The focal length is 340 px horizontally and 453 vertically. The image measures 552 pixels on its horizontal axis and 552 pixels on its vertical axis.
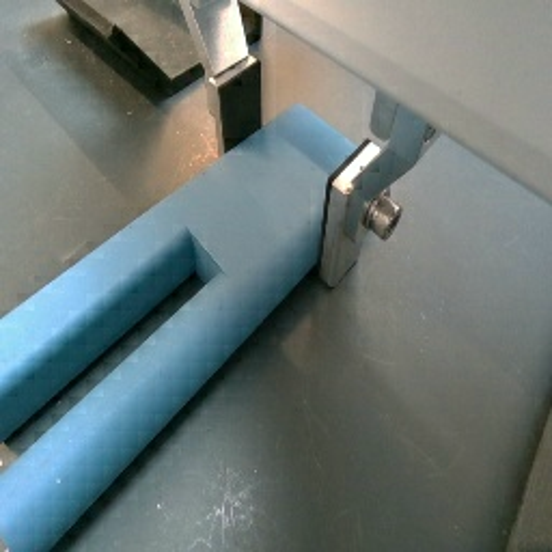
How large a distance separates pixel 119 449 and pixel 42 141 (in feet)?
0.470

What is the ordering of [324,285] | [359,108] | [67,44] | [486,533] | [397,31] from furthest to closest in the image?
[67,44]
[359,108]
[324,285]
[486,533]
[397,31]

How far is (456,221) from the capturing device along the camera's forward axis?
0.155 meters

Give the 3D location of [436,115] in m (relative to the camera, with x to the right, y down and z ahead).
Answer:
(0.034, -0.025, 0.068)

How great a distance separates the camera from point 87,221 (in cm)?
14.9

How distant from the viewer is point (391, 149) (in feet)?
0.347

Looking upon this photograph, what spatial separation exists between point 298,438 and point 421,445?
0.131ft

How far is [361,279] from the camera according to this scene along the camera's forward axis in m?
0.138

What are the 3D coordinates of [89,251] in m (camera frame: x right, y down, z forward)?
(-0.076, -0.008, 0.142)

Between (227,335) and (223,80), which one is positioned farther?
(223,80)

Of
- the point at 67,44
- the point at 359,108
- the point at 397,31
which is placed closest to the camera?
the point at 397,31

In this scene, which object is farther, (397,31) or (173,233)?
(173,233)

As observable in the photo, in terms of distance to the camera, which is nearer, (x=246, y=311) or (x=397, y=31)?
(x=397, y=31)

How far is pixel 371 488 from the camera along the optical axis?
102 mm

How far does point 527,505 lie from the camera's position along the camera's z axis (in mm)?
92

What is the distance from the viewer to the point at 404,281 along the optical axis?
0.138 meters

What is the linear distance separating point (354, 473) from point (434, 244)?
8.5 centimetres

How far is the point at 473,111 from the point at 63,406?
0.130 metres

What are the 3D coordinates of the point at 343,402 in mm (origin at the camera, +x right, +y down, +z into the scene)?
(25, 32, 114)

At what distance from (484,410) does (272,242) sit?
0.085 m

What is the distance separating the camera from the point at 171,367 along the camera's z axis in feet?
0.329

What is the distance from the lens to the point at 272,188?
0.437ft

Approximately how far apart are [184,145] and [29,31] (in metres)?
0.150
